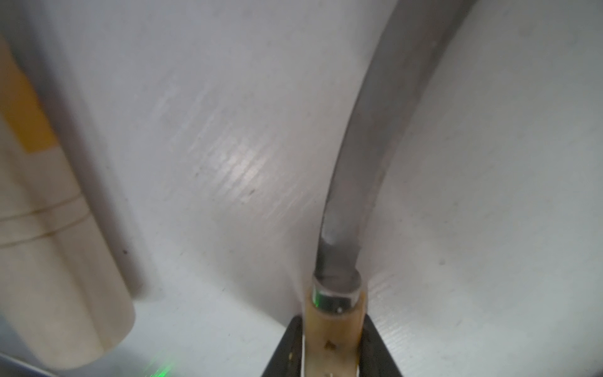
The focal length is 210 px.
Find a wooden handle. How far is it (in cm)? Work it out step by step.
Position in the image: (334, 331)
Opposite edges: (305, 334), (361, 334)
Size in the image = 361 - 305 = 56 px
Physical size ~ 2.1 cm
Depth = focal length * physical size / size in the image = 210 * 2.1 / 56 = 7.9 cm
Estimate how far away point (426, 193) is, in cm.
7.1
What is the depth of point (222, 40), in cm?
5.3
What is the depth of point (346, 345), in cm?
7.4
